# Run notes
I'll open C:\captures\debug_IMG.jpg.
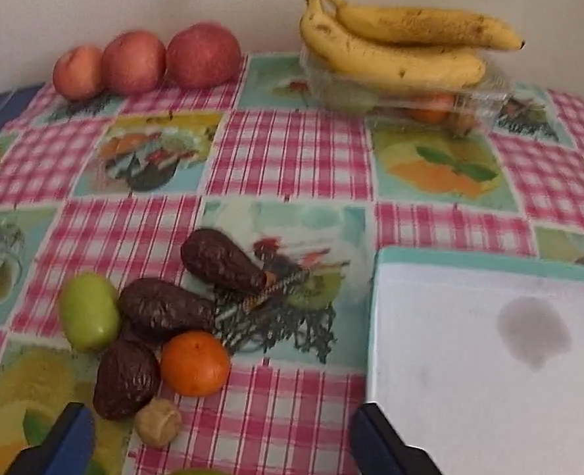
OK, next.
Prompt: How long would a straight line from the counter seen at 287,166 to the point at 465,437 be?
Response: 0.219 m

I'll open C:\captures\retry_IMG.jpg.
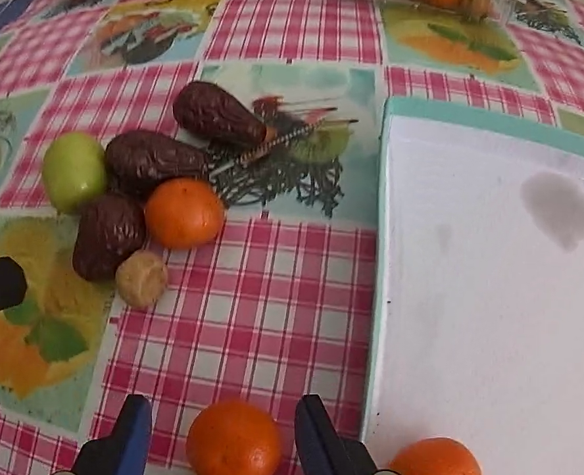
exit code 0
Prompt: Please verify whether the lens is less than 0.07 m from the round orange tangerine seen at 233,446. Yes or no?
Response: no

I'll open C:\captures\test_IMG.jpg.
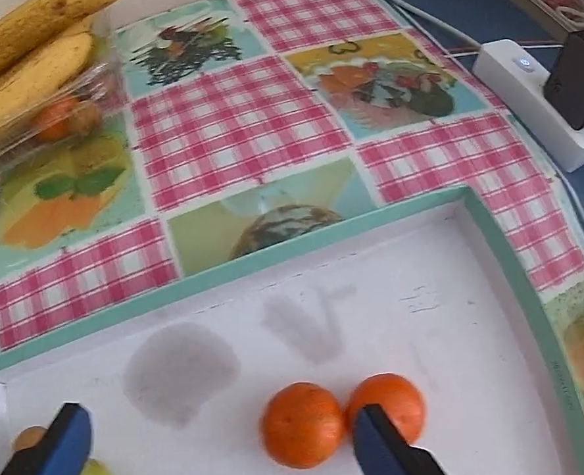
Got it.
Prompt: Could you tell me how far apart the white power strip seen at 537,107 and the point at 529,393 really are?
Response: 0.197 m

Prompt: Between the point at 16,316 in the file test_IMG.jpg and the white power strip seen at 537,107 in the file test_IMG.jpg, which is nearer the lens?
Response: the point at 16,316 in the file test_IMG.jpg

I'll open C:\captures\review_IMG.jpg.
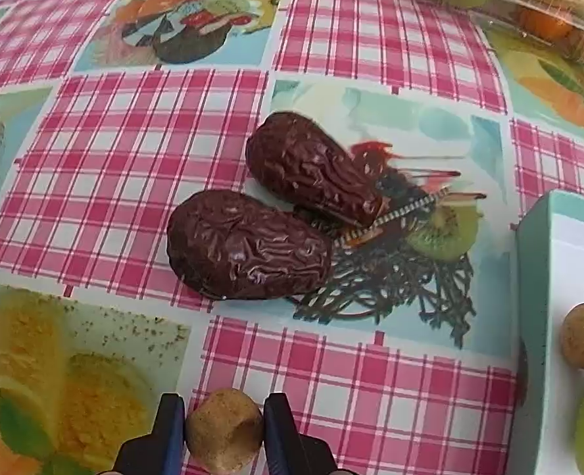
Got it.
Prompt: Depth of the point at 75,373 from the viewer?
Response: 0.129 m

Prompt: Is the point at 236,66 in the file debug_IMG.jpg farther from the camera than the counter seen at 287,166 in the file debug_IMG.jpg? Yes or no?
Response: yes

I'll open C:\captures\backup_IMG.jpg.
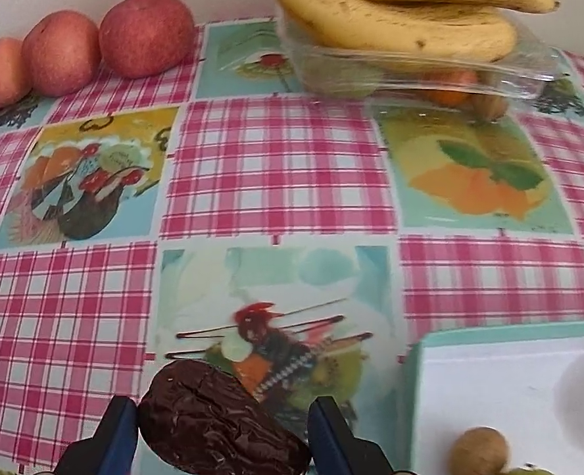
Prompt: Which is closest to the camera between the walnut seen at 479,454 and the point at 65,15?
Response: the walnut seen at 479,454

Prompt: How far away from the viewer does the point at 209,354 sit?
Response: 0.172 m

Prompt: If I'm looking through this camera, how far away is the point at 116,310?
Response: 0.184 m

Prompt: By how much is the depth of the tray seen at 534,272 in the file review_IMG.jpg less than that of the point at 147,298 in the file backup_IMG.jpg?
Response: 0.055 m

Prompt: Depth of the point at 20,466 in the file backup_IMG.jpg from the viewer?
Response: 0.138 m

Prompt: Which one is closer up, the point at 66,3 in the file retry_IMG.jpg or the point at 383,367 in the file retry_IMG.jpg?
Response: the point at 383,367 in the file retry_IMG.jpg

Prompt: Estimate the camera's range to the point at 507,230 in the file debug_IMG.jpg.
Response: 0.262 m

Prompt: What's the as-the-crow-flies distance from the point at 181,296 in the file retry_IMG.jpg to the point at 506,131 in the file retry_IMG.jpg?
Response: 0.193 m

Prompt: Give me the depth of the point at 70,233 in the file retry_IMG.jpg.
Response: 0.200 m

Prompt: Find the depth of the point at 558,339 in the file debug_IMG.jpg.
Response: 0.212 m

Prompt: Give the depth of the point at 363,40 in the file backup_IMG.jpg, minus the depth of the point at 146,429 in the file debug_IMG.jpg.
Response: 0.035 m

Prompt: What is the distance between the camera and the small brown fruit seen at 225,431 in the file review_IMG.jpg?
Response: 0.103 m

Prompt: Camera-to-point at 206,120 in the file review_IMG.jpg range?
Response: 0.180 m

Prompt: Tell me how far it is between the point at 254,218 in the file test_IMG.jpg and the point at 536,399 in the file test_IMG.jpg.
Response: 0.181 m

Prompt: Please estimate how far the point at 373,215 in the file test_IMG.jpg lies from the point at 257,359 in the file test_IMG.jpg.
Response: 0.088 m

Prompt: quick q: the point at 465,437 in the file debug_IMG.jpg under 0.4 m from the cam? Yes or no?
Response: yes

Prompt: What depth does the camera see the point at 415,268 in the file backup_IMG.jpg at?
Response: 0.190 m

